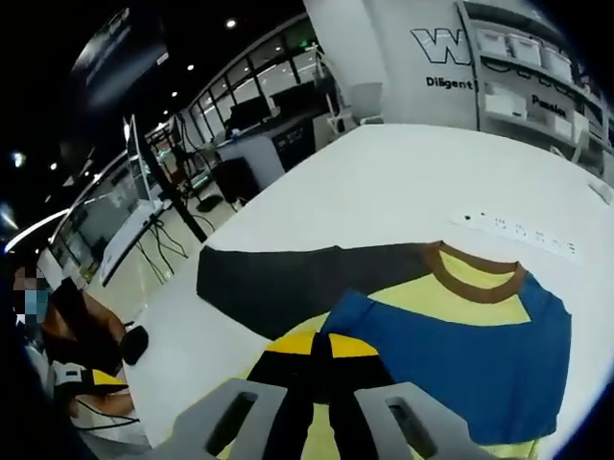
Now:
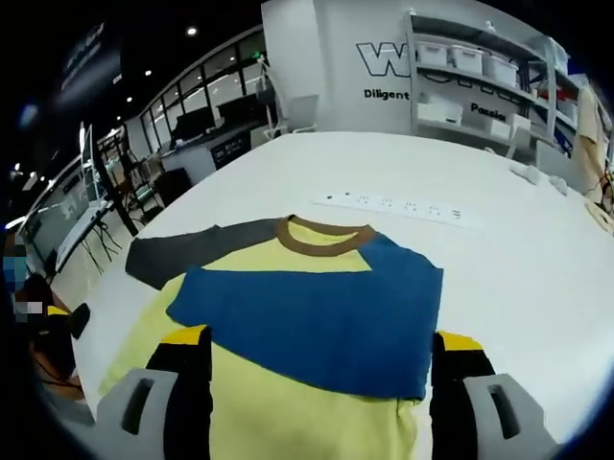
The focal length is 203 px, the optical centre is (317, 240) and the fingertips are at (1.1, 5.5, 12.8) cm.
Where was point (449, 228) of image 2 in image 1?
[570, 265]
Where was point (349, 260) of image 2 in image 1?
[511, 308]
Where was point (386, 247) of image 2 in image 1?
[536, 291]
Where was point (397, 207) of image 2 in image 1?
[531, 237]
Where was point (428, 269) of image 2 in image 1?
[564, 316]
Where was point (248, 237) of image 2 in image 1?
[391, 268]
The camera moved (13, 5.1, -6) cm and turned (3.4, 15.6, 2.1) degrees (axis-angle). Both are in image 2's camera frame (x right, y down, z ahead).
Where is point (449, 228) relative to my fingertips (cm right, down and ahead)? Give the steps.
Match in image 1: (570, 265)
Lens distortion: too large to triangulate
Depth ≈ 26.2 cm
Right of the camera ≈ 20.0 cm
Down from the camera ≈ -1.8 cm
From the fingertips = (right, down, depth) - fingertips = (20.0, -1.8, 26.2) - (1.1, 5.5, 12.8) = (18.9, -7.3, 13.4) cm
Between the fingers? no
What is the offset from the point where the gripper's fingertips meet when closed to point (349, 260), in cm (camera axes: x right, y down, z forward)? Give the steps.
Match in image 1: (511, 308)
Lens distortion: too large to triangulate
Depth ≈ 23.8 cm
Right of the camera = (x - centre x) × depth / focal length = (349 - 317) × 23.8 / 203 = 3.8 cm
Down from the camera = (y - centre y) × depth / focal length = (260 - 240) × 23.8 / 203 = 2.3 cm
From the fingertips = (right, down, depth) - fingertips = (3.8, 2.3, 23.8) - (1.1, 5.5, 12.8) = (2.7, -3.2, 11.0) cm
Between the fingers? no
